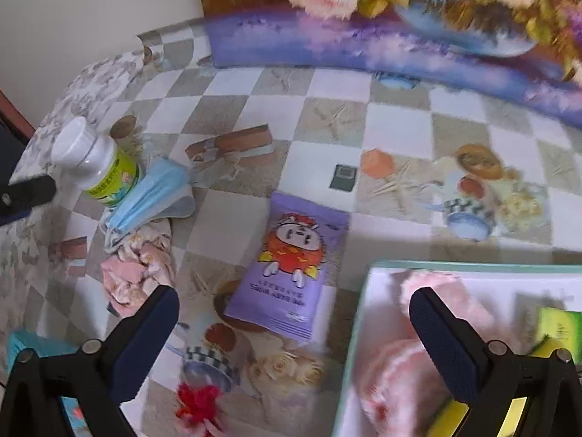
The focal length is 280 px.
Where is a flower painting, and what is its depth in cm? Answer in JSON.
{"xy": [491, 12], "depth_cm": 17.7}
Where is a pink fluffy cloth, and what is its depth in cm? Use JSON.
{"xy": [142, 266], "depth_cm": 20.8}
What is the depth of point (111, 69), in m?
0.43
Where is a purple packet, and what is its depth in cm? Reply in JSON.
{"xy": [277, 292], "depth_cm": 18.7}
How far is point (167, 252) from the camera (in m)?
0.23
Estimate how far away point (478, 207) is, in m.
0.20
